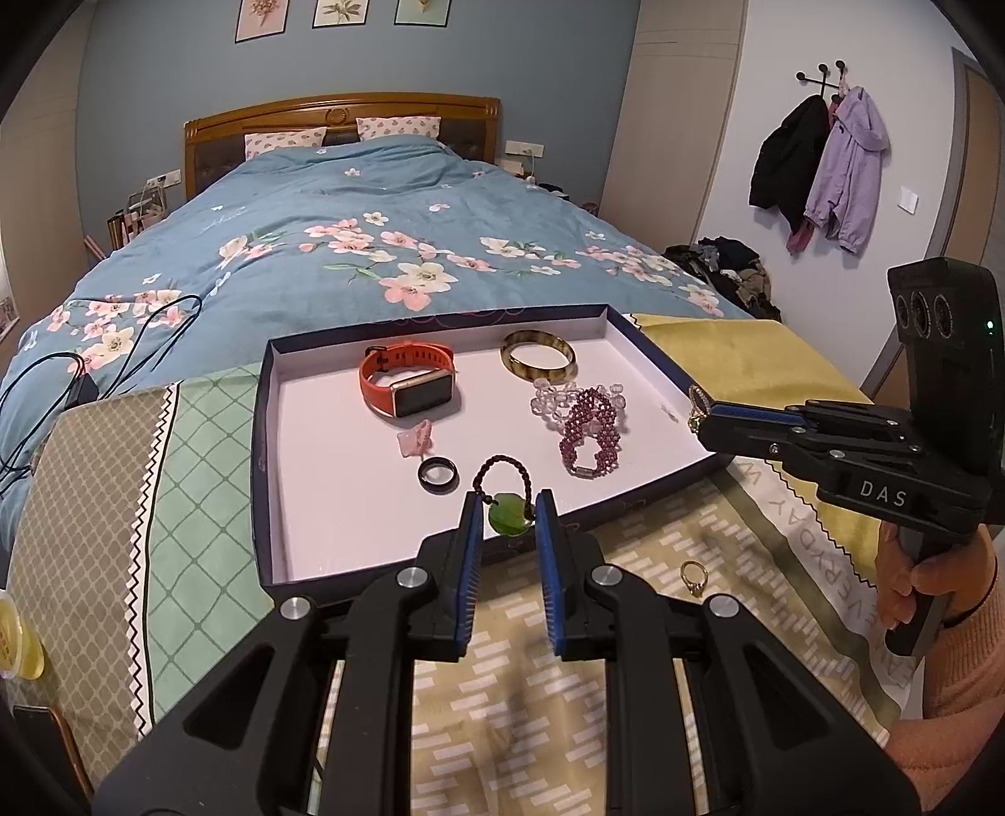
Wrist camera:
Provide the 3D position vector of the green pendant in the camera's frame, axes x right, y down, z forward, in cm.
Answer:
(0.0, 4.0, 12.9)
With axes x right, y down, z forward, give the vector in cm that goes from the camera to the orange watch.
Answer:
(-5.4, -0.7, 24.0)
